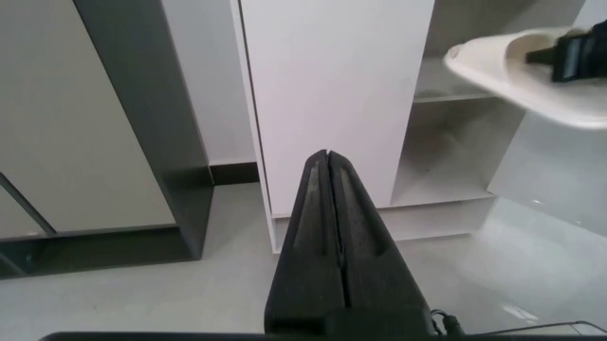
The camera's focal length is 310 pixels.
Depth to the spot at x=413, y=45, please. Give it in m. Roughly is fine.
I'd say 0.34 m.
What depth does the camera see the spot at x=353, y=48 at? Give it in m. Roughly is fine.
0.34 m or so.
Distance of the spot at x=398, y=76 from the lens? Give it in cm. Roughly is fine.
I'd say 37 cm.
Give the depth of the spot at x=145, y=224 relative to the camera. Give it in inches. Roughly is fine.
19 in.
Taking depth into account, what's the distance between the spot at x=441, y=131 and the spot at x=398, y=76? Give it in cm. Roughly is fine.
Somewhere around 33 cm.
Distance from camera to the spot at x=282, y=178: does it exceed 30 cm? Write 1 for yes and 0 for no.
1
